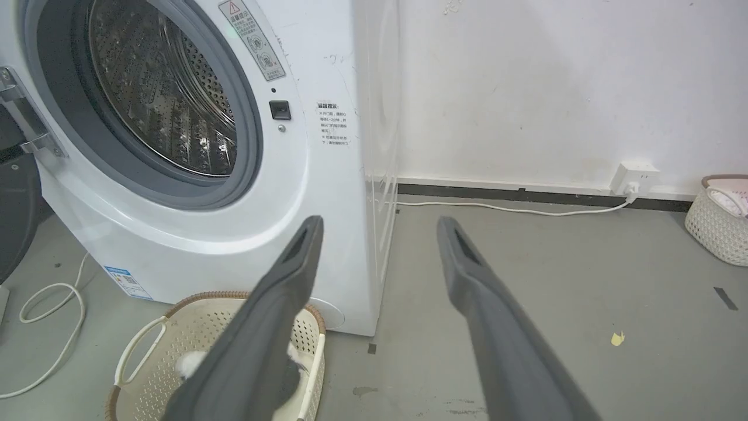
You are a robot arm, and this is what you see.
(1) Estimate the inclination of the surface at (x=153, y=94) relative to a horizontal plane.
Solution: 80°
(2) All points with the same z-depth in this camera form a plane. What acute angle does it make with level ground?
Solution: 50°
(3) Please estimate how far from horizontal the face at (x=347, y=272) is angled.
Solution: 89°
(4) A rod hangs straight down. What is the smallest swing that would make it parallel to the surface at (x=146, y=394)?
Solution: 7°
